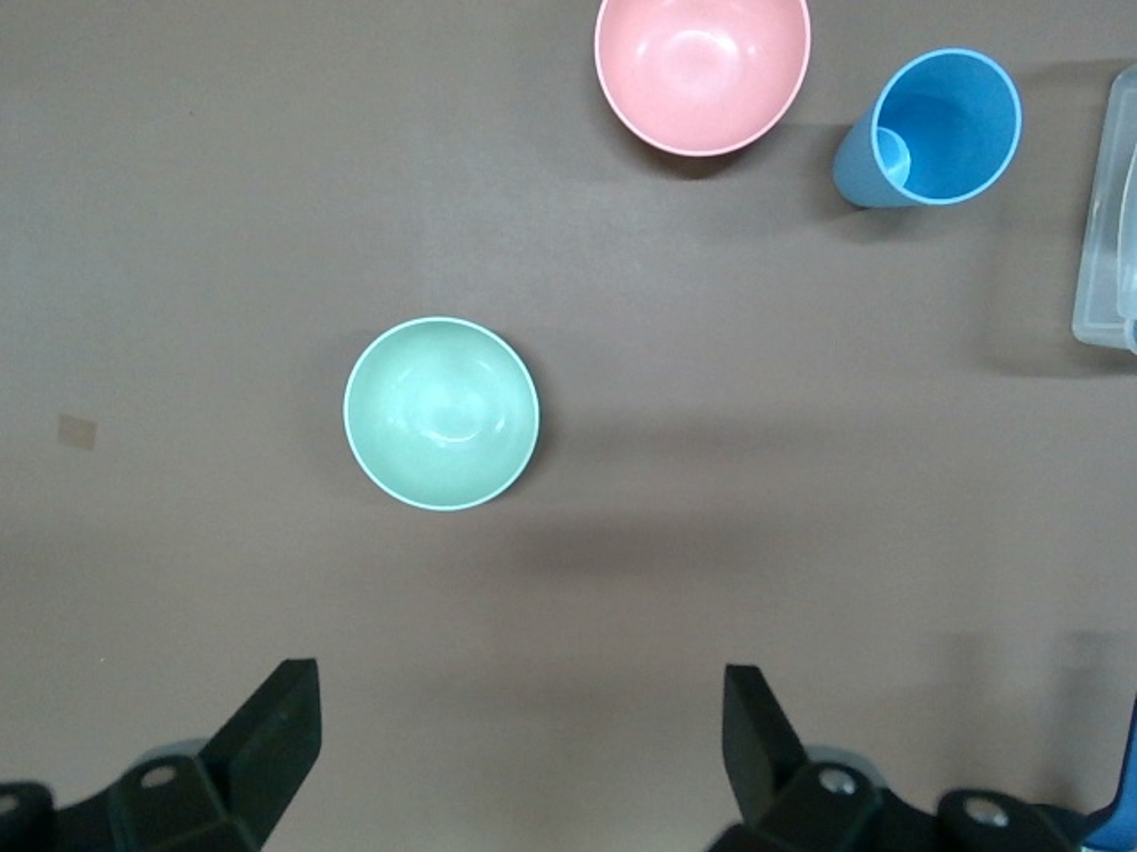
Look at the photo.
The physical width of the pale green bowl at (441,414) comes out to 0.138 m.
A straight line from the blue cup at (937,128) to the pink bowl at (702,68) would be 0.159 m long.
